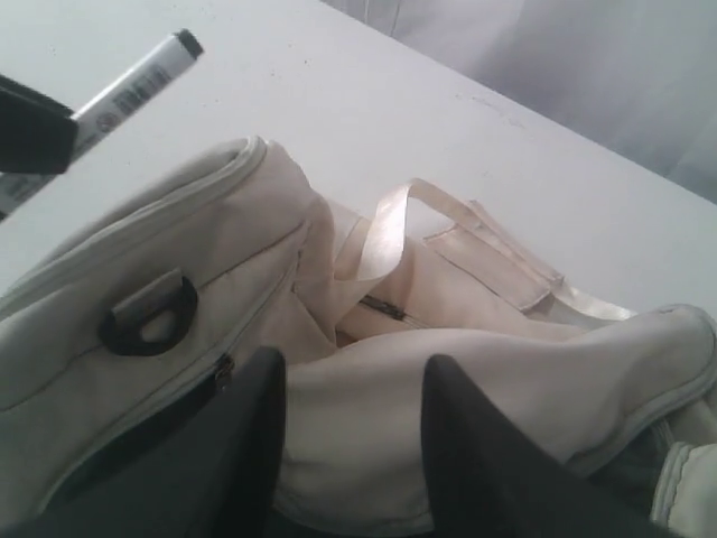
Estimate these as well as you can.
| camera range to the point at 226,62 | 0.617 m |
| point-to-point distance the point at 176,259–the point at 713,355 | 0.324 m |
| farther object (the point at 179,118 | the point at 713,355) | the point at 179,118 |
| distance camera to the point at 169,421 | 0.303 m |
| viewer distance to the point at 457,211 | 0.510 m |
